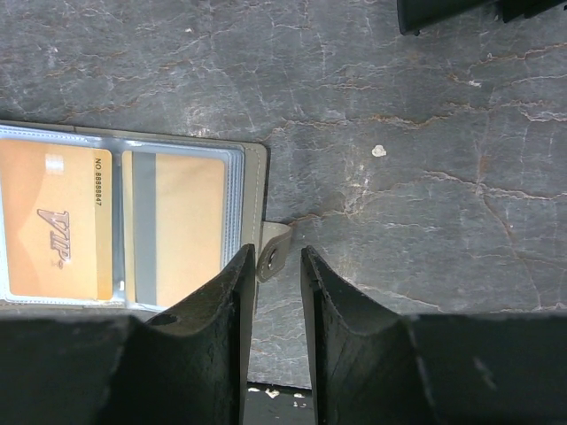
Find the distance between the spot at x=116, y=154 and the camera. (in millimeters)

approx. 184 millimeters

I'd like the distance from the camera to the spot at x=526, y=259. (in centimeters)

approx. 18.9 centimeters

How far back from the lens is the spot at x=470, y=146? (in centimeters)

approx. 17.6 centimeters

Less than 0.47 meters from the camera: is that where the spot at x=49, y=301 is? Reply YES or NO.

YES

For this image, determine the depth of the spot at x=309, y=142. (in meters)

approx. 0.180 meters

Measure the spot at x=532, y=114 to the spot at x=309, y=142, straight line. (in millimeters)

approx. 112 millimeters

